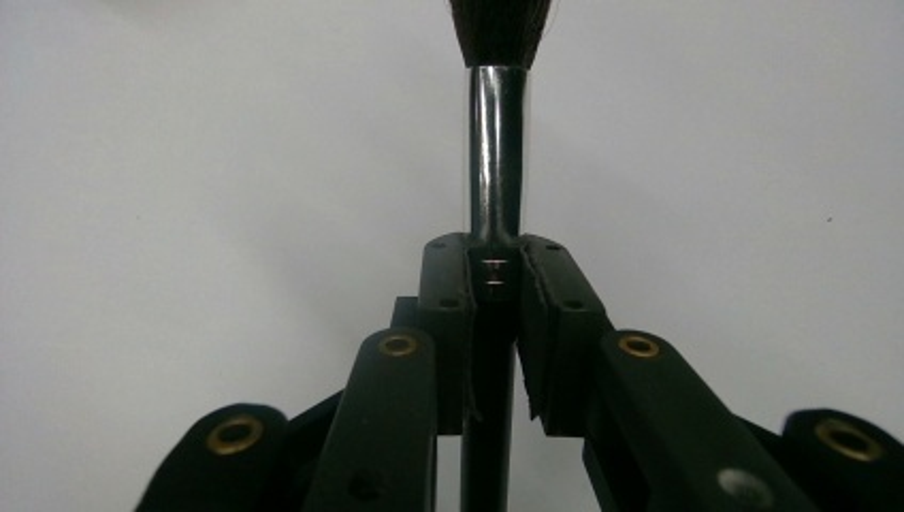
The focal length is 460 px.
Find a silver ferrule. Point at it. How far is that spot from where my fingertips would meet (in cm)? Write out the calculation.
Where the fingertips would meet: at (487, 291), depth ≈ 11.2 cm
Silver ferrule: at (497, 82), depth ≈ 7.7 cm
Ahead = object depth - fingertip depth = 7.7 - 11.2 = -3.5 cm
Right of the fingertips ≈ -0.1 cm
Down from the fingertips ≈ -3.7 cm
Total distance = sqrt(ahead^2 + right^2 + down^2) = sqrt((-3.5)^2 + (-0.1)^2 + (-3.7)^2) = 5.1 cm
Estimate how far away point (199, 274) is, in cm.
17.8
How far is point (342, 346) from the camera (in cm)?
16.8
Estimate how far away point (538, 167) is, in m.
0.20
